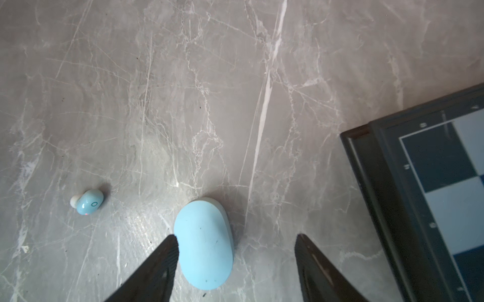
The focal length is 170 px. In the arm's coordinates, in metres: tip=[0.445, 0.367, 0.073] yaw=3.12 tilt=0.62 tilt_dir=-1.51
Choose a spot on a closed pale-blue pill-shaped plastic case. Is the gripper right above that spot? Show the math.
Closed pale-blue pill-shaped plastic case: pixel (204, 243)
Where the gripper would land: (238, 217)
Offset right in the image ≈ -0.025 m
Offset up in the image ≈ -0.012 m
Image right, in the arm's axes = (cos(yaw), sin(yaw)) = (cos(3.12), sin(3.12)) = (-1.000, 0.022)
Image up, in the arm's axes = (-sin(yaw), cos(yaw)) = (-0.022, -1.000)
Move = offset right × image right + offset up × image up = -0.025 × (-1.000, 0.022) + (-0.012) × (-0.022, -1.000) = (0.025, 0.011) m
Target = tip + move = (0.445, 0.367) + (0.025, 0.011) = (0.470, 0.378) m
Distance to move = √(0.025² + 0.011²) = 0.027 m
Lined up (within 0.02 m)? 0.027 ≥ 0.02, so no
